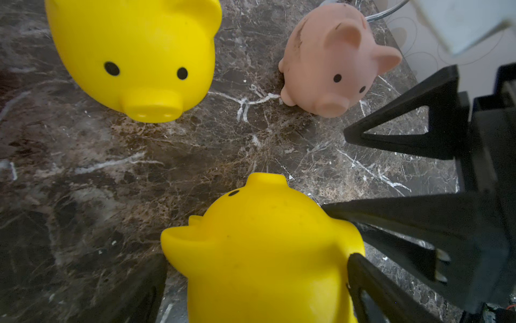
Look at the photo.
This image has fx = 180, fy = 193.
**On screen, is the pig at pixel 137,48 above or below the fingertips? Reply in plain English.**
The pig at pixel 137,48 appears above the fingertips in the image.

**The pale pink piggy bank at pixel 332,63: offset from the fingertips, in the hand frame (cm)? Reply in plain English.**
7.5 centimeters to the right, 8.8 centimeters up and 13.7 centimeters forward to reach the pale pink piggy bank at pixel 332,63.

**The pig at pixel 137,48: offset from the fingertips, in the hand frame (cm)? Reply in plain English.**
6.5 centimeters to the left, 9.5 centimeters up and 5.1 centimeters forward to reach the pig at pixel 137,48.

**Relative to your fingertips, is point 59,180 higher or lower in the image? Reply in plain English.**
Point 59,180 is higher in the image.

